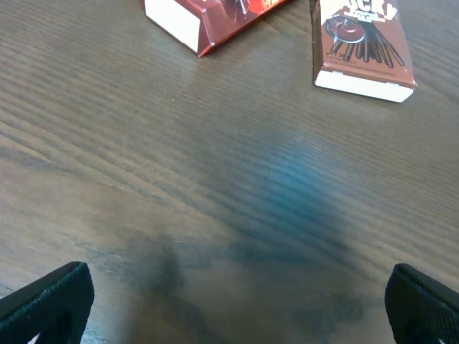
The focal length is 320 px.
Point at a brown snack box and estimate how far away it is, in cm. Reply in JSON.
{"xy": [363, 66], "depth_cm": 23.8}
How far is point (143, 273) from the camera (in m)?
0.169
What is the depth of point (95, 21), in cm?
24.3
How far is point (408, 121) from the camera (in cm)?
25.9
